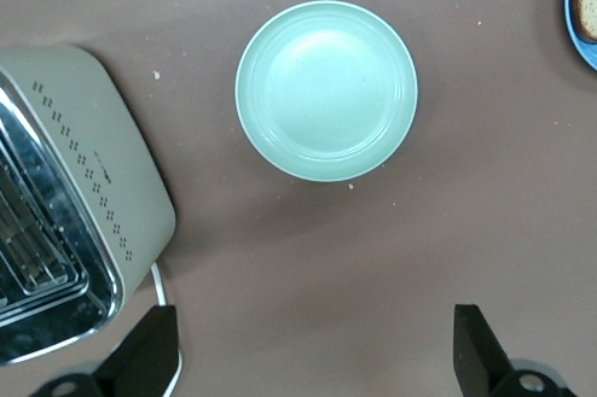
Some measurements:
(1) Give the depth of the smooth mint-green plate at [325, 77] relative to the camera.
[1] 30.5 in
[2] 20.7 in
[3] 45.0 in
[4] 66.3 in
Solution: [2] 20.7 in
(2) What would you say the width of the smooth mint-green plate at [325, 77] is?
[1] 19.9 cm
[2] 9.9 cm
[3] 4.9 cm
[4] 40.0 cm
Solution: [1] 19.9 cm
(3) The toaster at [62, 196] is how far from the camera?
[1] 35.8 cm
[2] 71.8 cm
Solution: [1] 35.8 cm
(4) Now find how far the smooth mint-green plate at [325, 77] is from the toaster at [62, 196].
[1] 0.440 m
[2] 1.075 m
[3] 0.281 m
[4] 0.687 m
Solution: [3] 0.281 m
